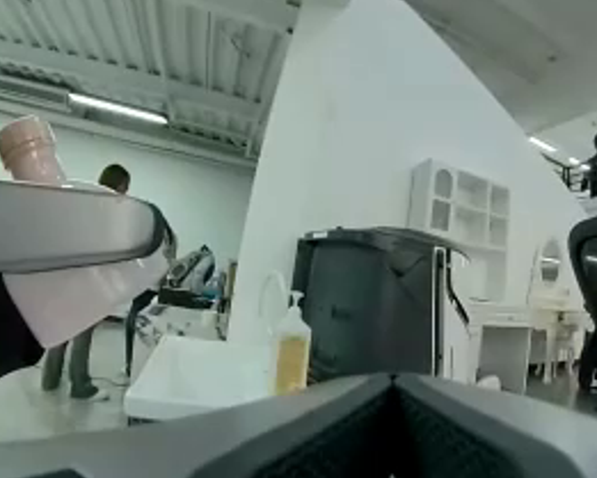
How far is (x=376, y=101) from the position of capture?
2.668 m

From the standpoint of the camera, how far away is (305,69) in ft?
5.807

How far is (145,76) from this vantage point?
11.548ft

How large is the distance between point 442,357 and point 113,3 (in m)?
3.430

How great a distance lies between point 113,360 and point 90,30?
10.100ft

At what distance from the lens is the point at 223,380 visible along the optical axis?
3.414 ft

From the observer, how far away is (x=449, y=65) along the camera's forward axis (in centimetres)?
297.3

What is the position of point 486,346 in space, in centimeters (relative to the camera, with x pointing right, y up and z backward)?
(146.2, -91.2, -247.2)

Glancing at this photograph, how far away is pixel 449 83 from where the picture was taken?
9.673 feet

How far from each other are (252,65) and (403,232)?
7.894ft

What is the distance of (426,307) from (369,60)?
7.478ft

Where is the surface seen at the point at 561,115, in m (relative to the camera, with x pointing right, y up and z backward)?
(4.772, 2.273, -4.892)

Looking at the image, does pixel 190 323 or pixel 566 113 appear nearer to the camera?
pixel 190 323

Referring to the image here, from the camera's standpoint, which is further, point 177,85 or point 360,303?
point 177,85

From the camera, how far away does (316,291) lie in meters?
1.526

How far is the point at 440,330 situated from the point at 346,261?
0.467 m

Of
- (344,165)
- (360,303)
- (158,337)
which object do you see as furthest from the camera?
(344,165)

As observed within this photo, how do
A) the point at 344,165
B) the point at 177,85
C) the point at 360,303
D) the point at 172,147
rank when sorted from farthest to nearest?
the point at 172,147 → the point at 177,85 → the point at 344,165 → the point at 360,303

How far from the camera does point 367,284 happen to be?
1.272 metres

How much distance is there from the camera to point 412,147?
2.774 metres

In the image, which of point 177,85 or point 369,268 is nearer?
point 369,268

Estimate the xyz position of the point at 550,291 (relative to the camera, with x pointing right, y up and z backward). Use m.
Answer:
(2.633, -0.636, -3.049)

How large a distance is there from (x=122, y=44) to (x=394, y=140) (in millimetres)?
2799
